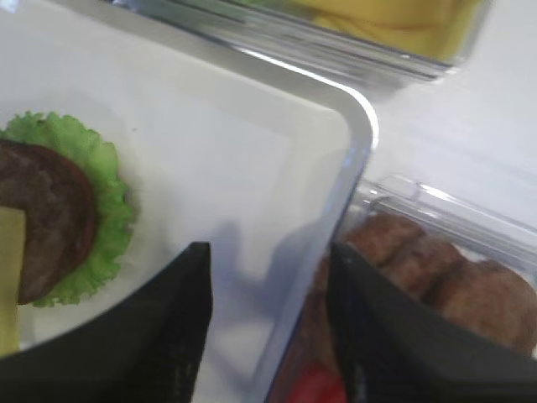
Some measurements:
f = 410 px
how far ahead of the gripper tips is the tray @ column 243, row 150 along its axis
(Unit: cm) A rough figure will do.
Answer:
About 15cm along the axis.
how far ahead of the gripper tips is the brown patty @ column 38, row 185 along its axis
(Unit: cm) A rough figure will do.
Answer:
About 11cm along the axis.
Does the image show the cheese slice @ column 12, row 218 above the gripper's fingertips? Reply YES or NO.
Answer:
YES.
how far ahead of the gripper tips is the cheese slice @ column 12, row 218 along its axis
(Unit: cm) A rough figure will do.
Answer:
About 11cm along the axis.
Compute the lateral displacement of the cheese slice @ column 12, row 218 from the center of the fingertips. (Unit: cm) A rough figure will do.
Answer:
That's 14cm left.
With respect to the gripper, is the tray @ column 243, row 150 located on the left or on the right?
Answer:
My answer: left.
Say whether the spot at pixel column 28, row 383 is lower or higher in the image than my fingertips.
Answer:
The spot at pixel column 28, row 383 is lower in the image.
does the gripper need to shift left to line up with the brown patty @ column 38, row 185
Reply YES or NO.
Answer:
YES
